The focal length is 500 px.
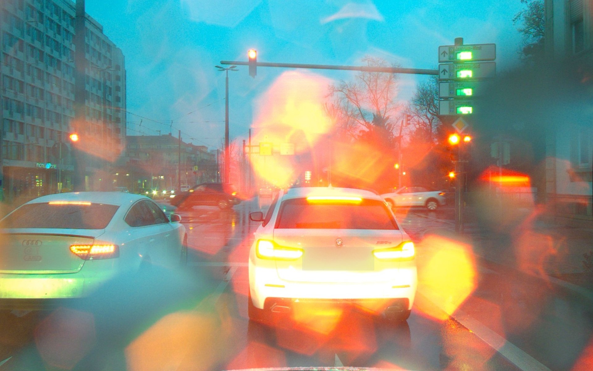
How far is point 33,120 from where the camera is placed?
74.3 meters

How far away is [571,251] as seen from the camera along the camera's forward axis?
10626mm

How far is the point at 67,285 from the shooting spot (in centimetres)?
499

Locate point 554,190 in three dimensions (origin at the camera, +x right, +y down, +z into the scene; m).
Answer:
(9.25, 0.28, 18.20)

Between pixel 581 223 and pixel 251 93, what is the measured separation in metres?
55.8

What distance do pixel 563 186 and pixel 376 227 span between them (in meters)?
15.5

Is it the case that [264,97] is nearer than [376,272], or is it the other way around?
[376,272]

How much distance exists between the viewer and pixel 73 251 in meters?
5.01

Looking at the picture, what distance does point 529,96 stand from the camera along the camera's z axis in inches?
621

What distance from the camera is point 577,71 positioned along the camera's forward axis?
1670 centimetres

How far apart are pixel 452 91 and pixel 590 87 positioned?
171 inches

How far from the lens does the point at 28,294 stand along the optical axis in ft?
16.0

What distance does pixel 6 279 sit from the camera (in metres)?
4.88

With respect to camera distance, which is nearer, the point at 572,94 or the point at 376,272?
the point at 376,272

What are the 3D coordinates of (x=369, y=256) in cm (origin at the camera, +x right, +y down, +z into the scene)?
(66, 68, 484)

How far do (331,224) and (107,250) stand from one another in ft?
7.62

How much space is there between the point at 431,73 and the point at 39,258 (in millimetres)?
14033

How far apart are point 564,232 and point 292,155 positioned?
55.1 metres

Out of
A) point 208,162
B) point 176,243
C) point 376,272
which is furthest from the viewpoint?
point 208,162

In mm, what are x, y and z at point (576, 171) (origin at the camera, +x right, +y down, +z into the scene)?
(9307, -350, 16866)

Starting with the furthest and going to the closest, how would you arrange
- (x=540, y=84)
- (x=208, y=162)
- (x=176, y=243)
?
(x=208, y=162), (x=540, y=84), (x=176, y=243)

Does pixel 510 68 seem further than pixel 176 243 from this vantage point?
Yes

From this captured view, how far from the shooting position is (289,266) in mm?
4841
